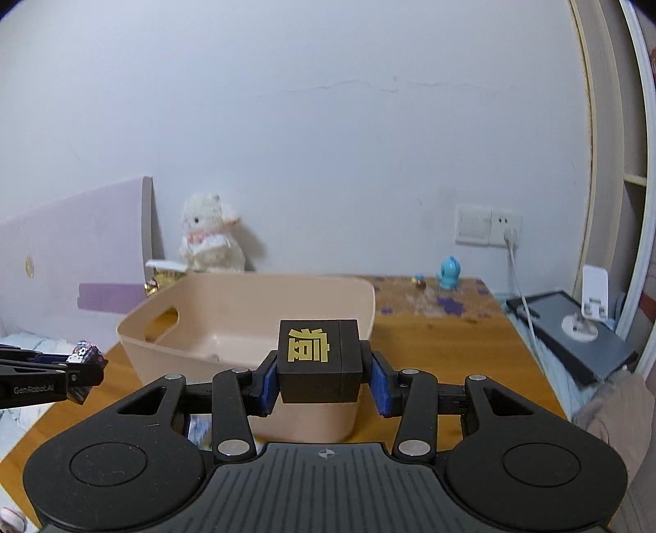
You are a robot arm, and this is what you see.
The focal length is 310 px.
Question: depth of point (490, 281)
Roughly is fine.
Answer: 701 mm or so.

Question: Determine whether point (331, 108) is positioned farther from the camera than point (204, 176). Yes or no?
Answer: no

Question: Looking at this photo, would you say point (328, 208) is nearer to the camera than point (300, 431)? Yes or no?
Answer: no

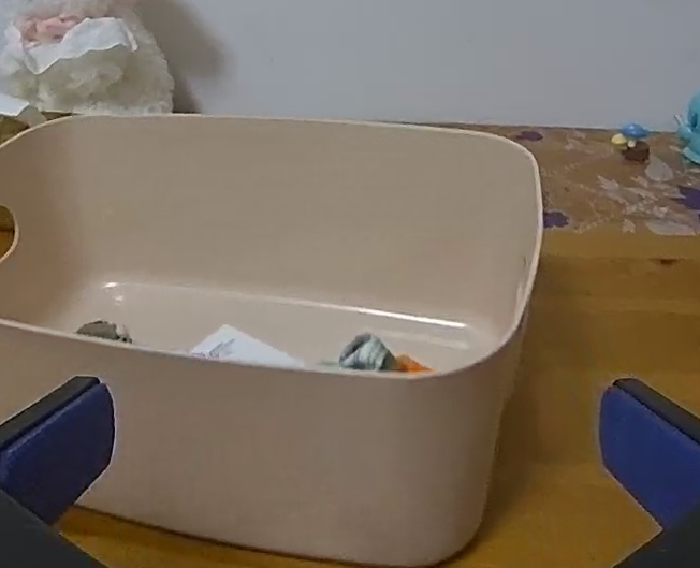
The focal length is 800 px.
Question: depth of point (448, 566)
Roughly is fine.
Answer: 323 mm or so.

Question: Determine whether point (204, 504) is positioned farther from the camera than point (515, 233). Yes or no?
Answer: no

Question: Looking at this photo, would you say point (233, 276) is nearer to the camera than point (498, 493)? Yes or no?
Answer: no

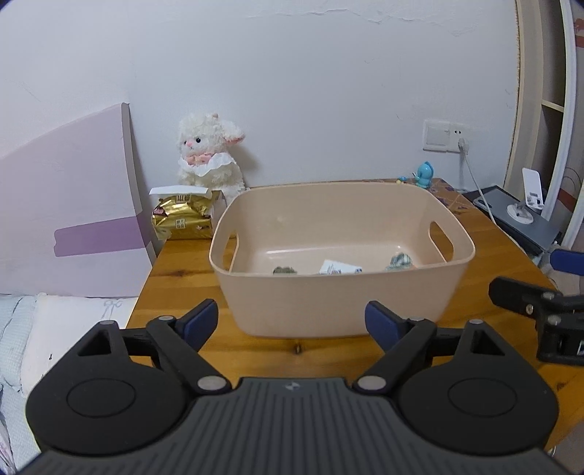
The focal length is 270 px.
Question: depth of point (365, 196)
Roughly is fine.
Answer: 414 mm or so.

Question: Determine whether point (453, 397) is positioned farther from the camera than point (385, 234). Yes or no?
Answer: no

Question: Looking at this photo, would you say point (165, 41) is nearer to the camera than point (507, 97)? Yes or no?
Answer: yes

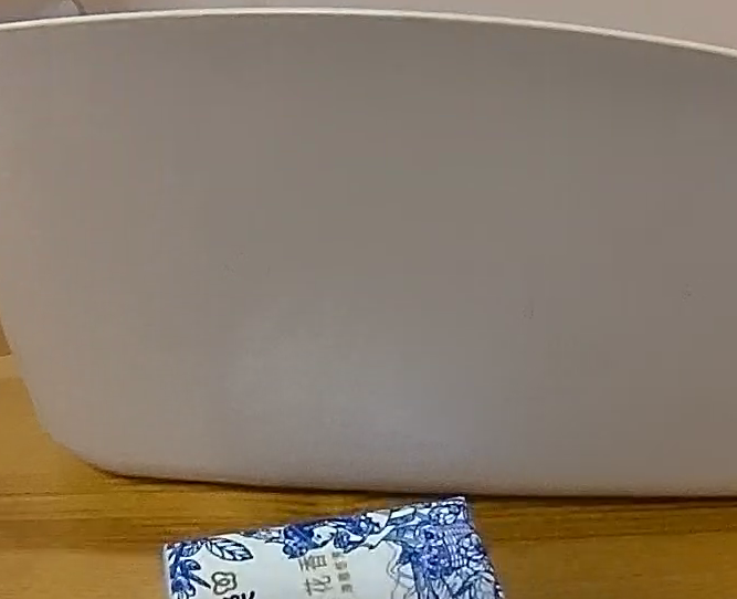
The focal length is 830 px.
Question: depth of point (375, 459)
Roughly is fine.
Answer: 169 mm or so.

Question: Looking at this photo, would you say point (568, 545) is nearer to the camera than point (296, 554)? Yes or no?
Answer: no

